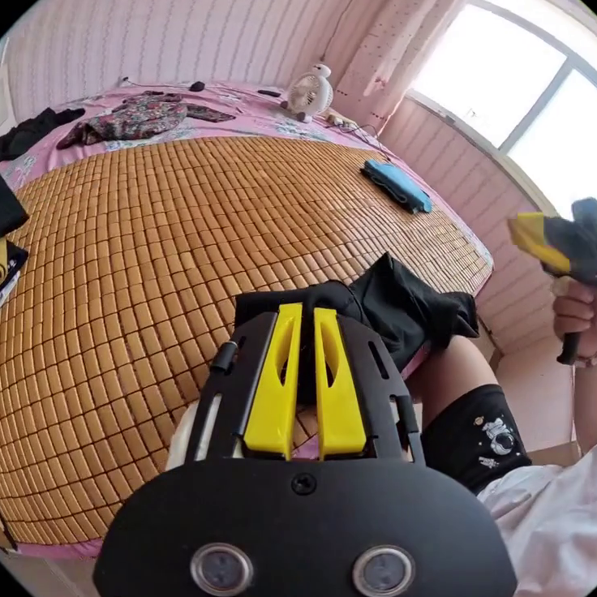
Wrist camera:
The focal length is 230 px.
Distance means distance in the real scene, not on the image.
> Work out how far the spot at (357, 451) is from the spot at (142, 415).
~317 mm
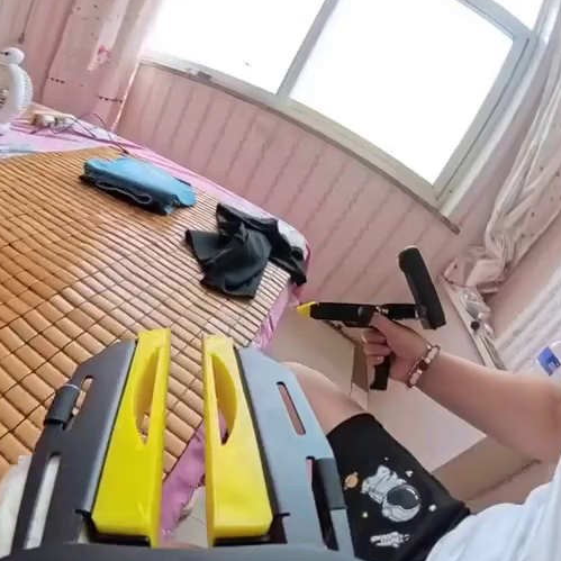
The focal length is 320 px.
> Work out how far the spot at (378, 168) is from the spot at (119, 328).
~1679 mm
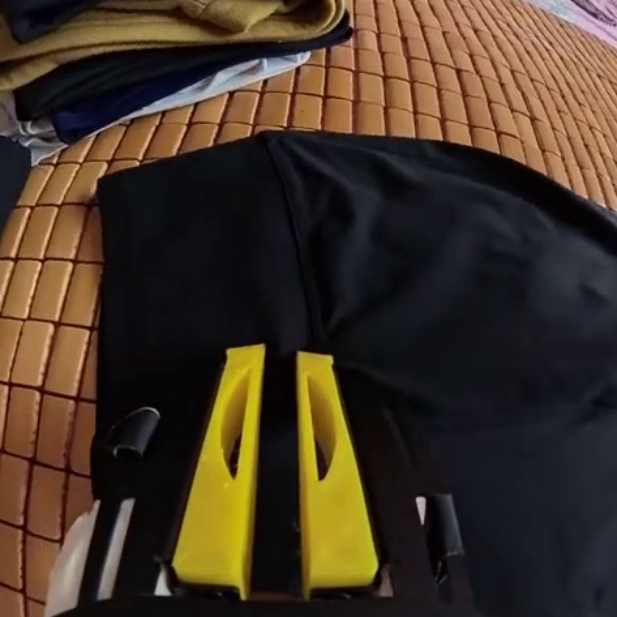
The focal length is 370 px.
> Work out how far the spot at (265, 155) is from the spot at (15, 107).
~189 mm
